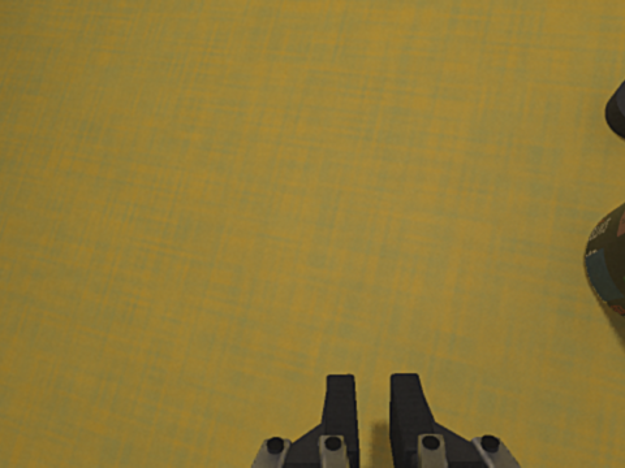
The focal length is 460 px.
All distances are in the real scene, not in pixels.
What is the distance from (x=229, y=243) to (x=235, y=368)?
7.7 centimetres

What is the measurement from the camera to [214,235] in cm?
30.2

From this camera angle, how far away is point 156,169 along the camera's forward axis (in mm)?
323

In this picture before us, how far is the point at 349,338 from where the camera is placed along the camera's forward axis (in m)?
0.27

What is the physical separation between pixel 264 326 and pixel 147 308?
81mm

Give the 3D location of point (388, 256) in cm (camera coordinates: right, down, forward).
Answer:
(4.5, 1.3, 27.2)

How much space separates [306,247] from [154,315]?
0.11m

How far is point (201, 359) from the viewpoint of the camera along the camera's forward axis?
286 mm

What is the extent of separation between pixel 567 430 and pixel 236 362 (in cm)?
18.3

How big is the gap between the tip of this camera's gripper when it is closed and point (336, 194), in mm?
159

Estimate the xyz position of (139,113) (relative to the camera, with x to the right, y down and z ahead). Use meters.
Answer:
(-0.125, -0.087, 0.337)

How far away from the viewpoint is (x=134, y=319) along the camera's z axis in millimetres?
302

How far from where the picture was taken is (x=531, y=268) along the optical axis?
9.94 inches

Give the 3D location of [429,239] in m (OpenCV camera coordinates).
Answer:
(0.068, 0.003, 0.269)

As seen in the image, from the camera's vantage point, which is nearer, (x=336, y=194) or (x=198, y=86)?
(x=336, y=194)

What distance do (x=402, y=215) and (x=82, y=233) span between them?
0.22 meters

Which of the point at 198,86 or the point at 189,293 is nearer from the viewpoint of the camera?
the point at 189,293

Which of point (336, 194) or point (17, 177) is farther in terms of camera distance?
point (17, 177)

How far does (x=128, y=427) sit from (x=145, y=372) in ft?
0.11

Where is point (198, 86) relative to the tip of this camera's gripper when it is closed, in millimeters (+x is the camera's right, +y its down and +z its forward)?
(-101, -162, 178)

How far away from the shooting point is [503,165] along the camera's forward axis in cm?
26.8

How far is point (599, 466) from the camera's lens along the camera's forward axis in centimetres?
22.6

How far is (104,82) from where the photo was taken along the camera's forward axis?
351mm
